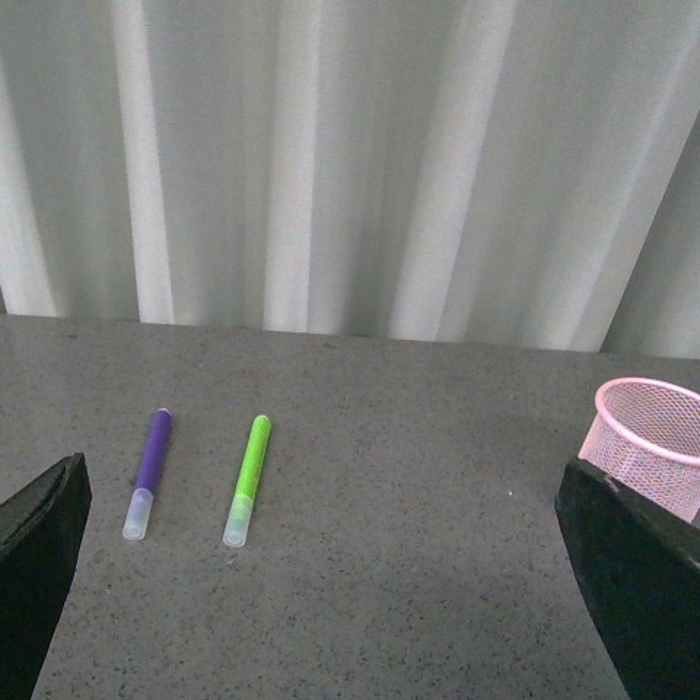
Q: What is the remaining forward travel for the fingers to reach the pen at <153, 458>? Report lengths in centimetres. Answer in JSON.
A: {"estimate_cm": 28.6}
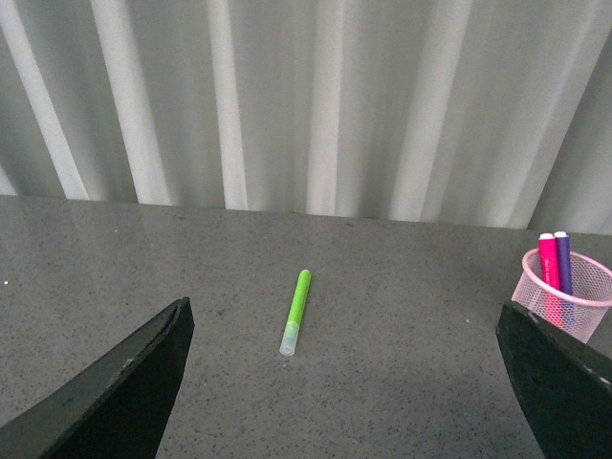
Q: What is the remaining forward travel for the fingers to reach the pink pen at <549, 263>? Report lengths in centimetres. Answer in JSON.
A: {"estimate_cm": 24.4}
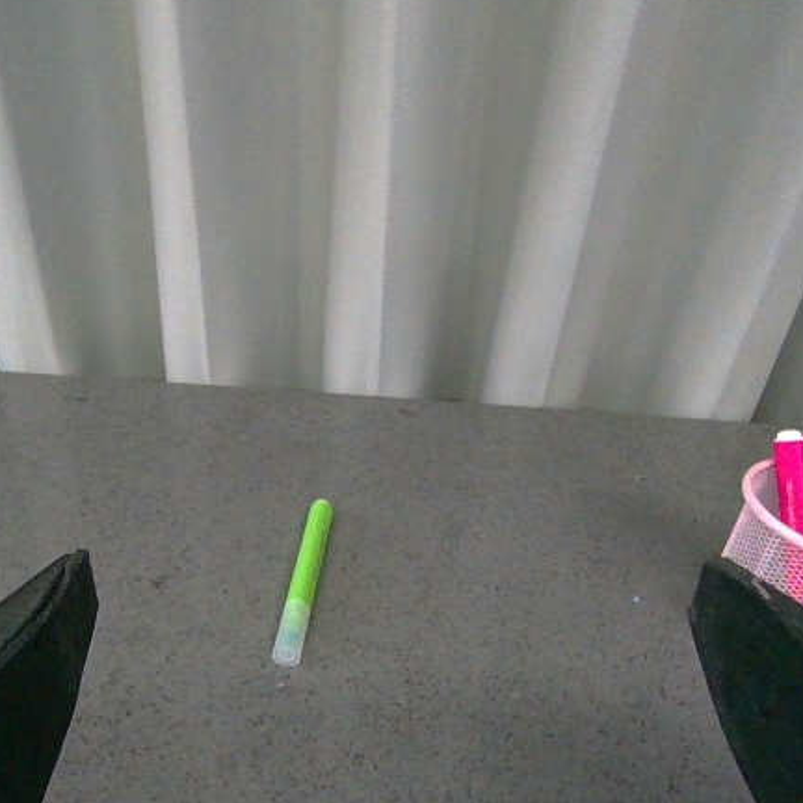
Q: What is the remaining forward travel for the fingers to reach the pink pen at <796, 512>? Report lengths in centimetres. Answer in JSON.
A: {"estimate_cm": 23.6}
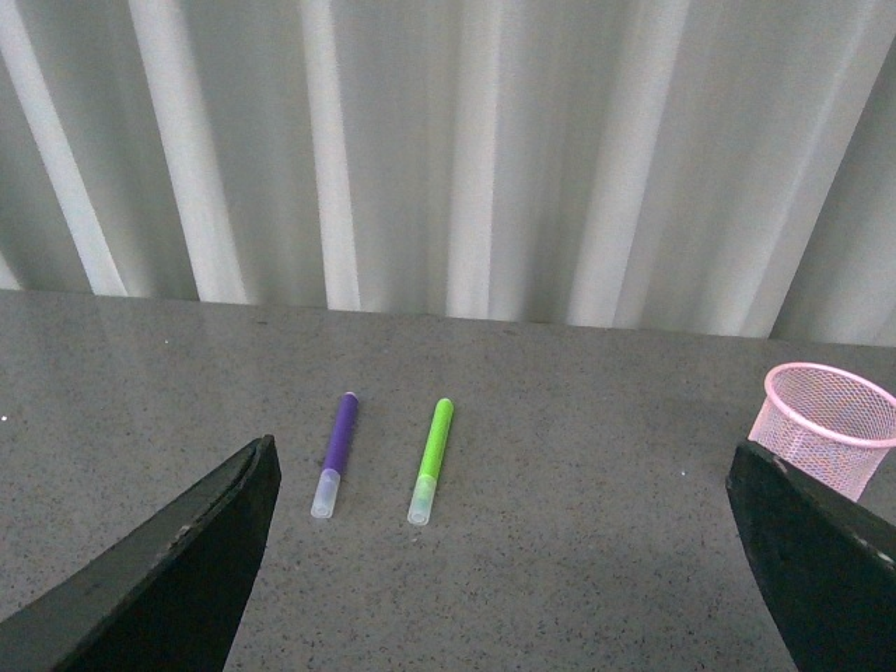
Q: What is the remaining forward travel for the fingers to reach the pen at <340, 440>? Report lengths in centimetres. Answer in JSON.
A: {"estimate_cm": 28.6}
